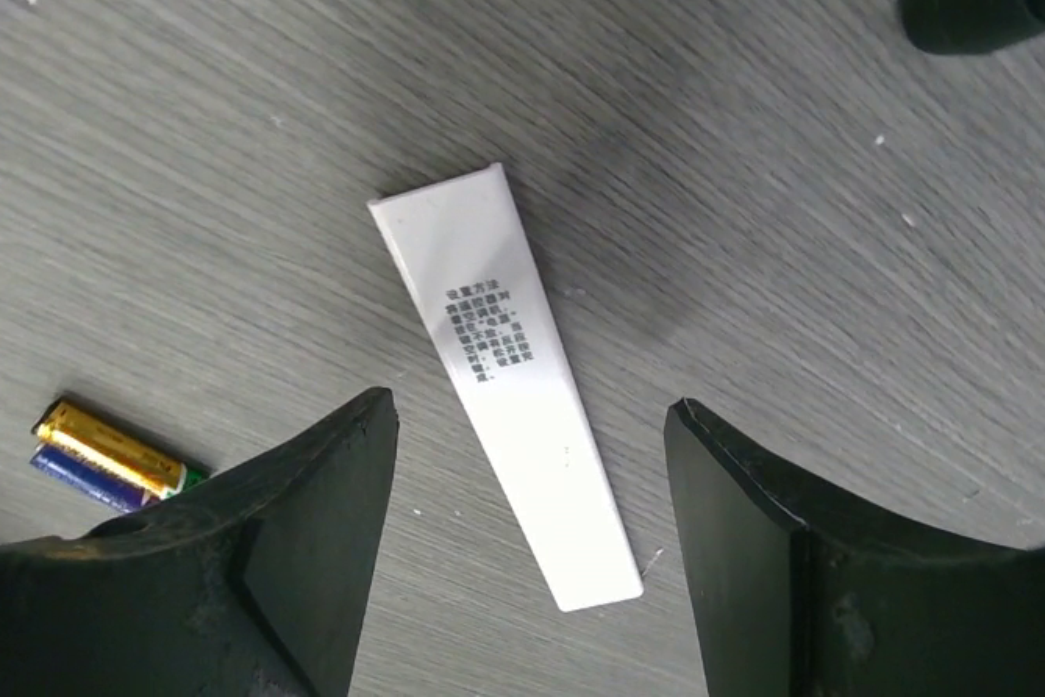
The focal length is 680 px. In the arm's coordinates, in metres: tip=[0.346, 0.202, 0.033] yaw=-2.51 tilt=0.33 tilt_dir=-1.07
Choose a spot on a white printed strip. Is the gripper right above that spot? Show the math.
White printed strip: at (453, 235)
Where the gripper would land: (527, 356)
Gap right in the image ≈ -0.015 m
Gap up in the image ≈ 0.033 m
Image right, in the arm's axes = (cos(yaw), sin(yaw)) = (cos(-2.51), sin(-2.51)) = (-0.807, -0.590)
Image up, in the arm's axes = (-sin(yaw), cos(yaw)) = (0.590, -0.807)
Move = gap right * image right + gap up * image up = -0.015 * (-0.807, -0.590) + 0.033 * (0.590, -0.807) = (0.032, -0.018) m
Target = tip + move = (0.346, 0.202) + (0.032, -0.018) = (0.378, 0.184) m
Distance to move = sqrt(0.032^2 + (-0.018)^2) = 0.037 m
Lined up (within 0.02 m)? 0.037 >= 0.02, so no
